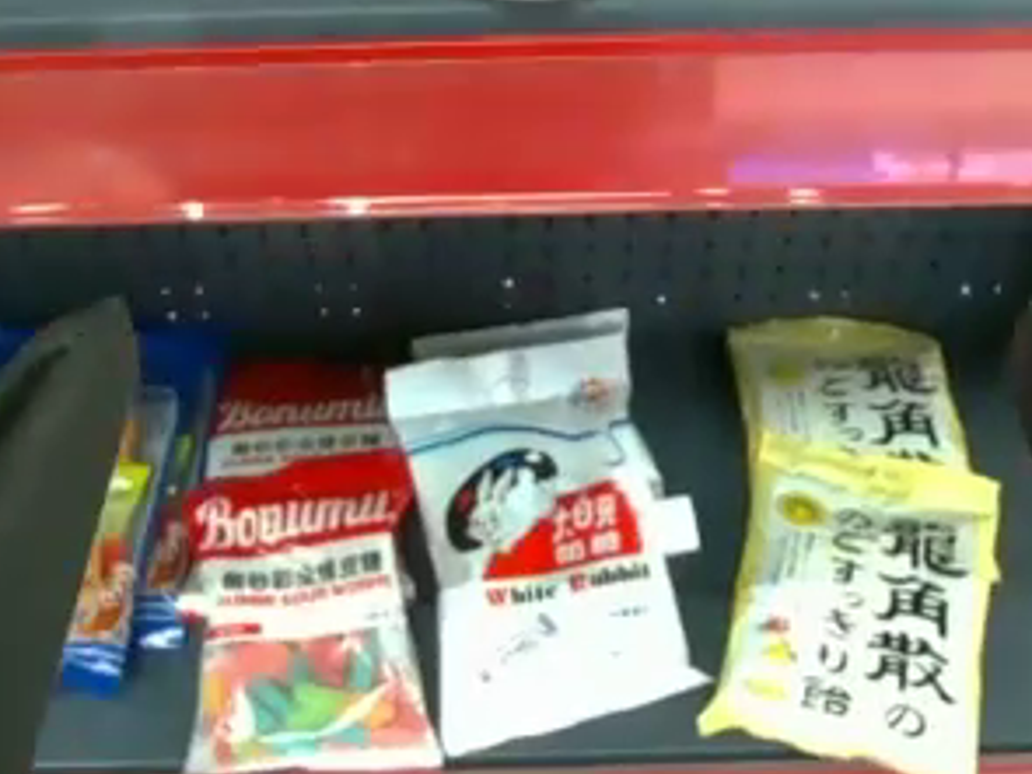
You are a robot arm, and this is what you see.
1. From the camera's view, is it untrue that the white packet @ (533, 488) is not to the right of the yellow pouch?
no
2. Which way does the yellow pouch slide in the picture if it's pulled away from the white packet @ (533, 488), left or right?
right
